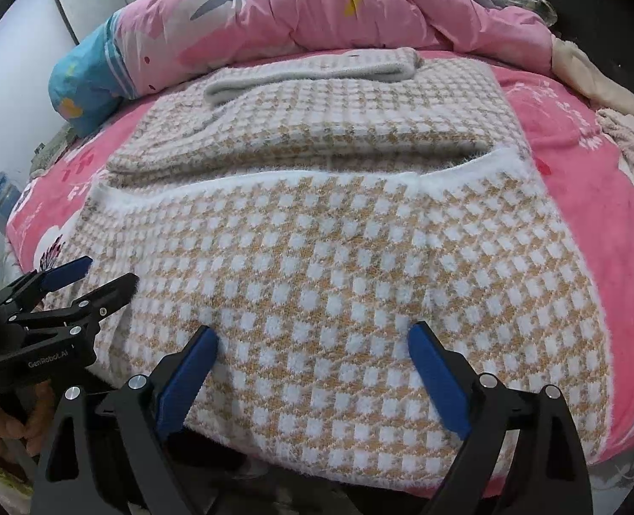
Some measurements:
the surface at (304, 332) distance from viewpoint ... 4.3 inches
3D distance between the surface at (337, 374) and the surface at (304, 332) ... 0.9 inches
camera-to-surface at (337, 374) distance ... 4.0 inches
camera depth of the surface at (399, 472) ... 3.2 inches
